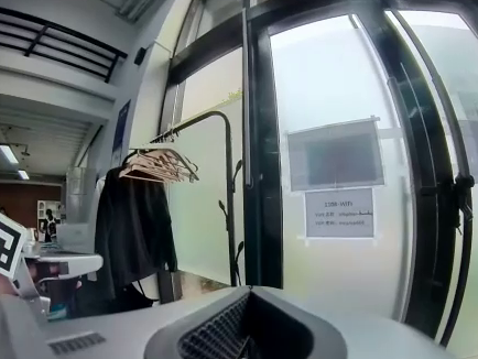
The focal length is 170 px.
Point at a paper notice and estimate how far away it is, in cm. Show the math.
Position in the image: (339, 211)
Endpoints: (305, 214), (373, 212)
Size in the image = √((373 − 305)² + (214 − 212)²) = 68 px
Real size ≈ 29.5 cm
Depth = focal length × real size ÷ size in the image = 170 × 29.5 ÷ 68 = 73.8 cm
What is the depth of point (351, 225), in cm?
64.8
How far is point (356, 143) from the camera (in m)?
0.65
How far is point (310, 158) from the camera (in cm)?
74.9
